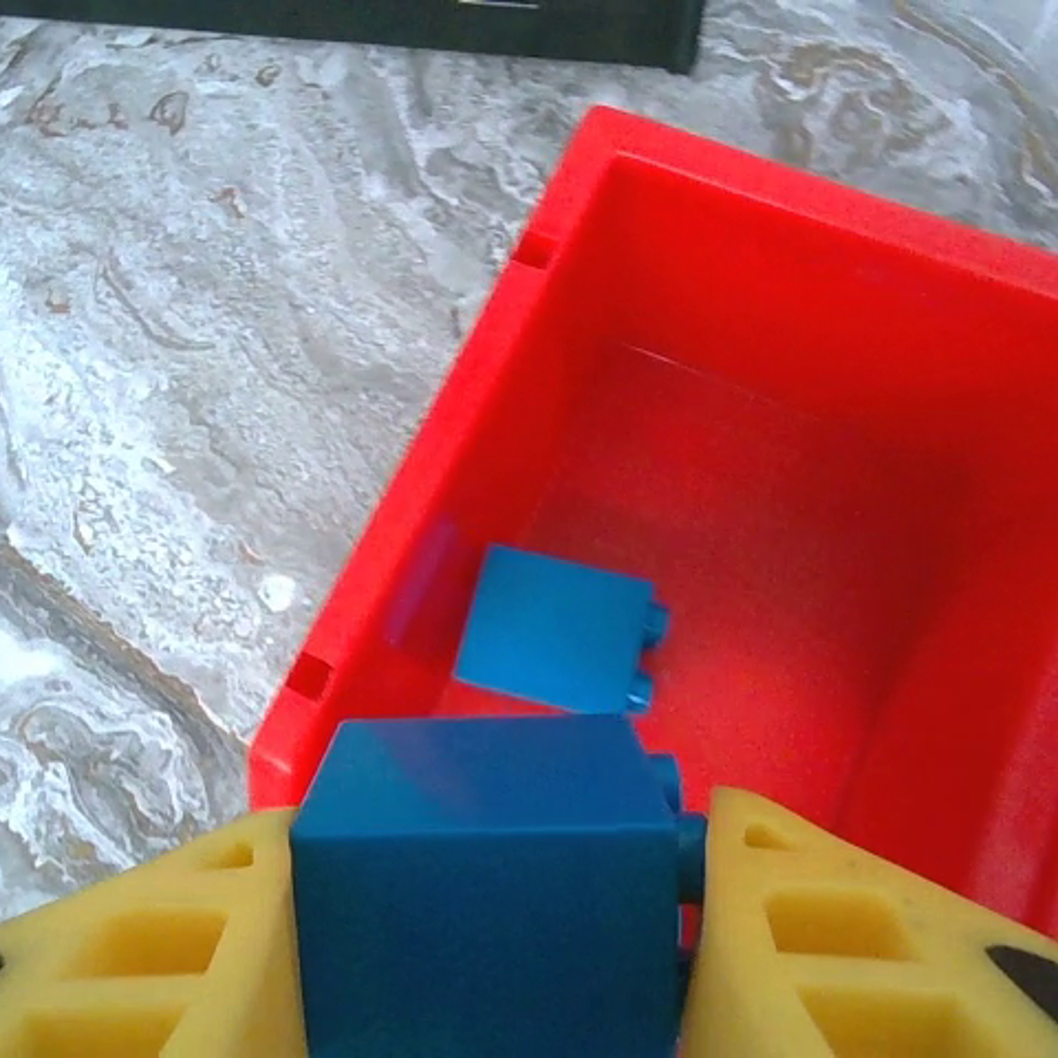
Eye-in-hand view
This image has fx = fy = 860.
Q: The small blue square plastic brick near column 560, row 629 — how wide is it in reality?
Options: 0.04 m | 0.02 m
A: 0.04 m
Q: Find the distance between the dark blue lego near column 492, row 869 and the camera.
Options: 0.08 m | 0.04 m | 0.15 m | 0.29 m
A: 0.08 m
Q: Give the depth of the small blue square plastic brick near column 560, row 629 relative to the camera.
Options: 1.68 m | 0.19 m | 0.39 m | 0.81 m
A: 0.19 m
